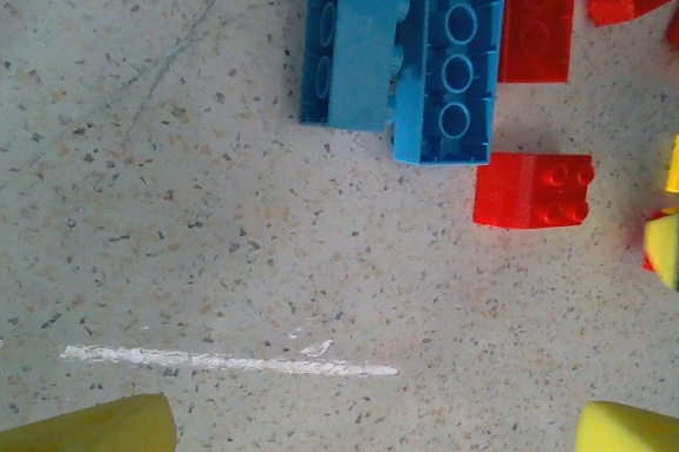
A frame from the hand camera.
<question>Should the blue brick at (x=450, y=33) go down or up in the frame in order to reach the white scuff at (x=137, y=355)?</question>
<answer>down</answer>
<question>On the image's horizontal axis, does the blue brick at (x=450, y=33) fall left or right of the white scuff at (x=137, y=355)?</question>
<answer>right</answer>
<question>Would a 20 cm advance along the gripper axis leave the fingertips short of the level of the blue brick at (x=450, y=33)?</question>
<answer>no</answer>
